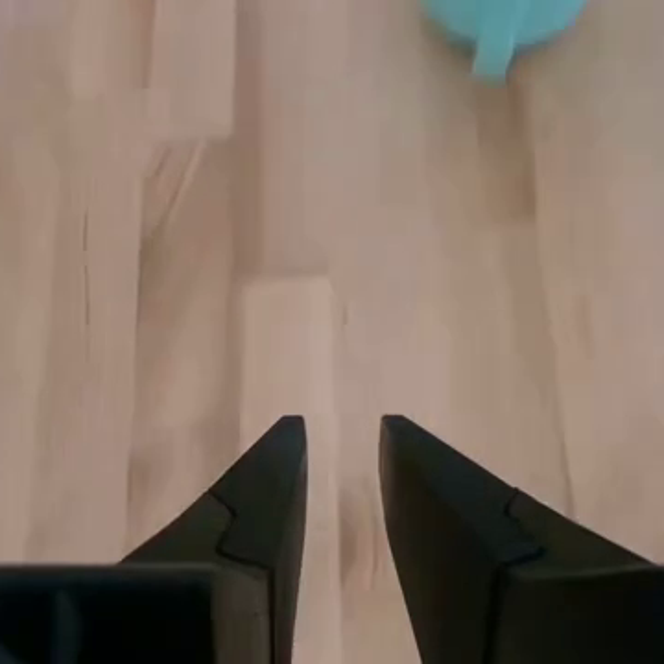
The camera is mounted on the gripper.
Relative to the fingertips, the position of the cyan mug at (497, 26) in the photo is higher.
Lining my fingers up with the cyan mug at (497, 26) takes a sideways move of 8 centimetres right.
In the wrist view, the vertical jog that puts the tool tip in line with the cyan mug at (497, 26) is 9 centimetres up.
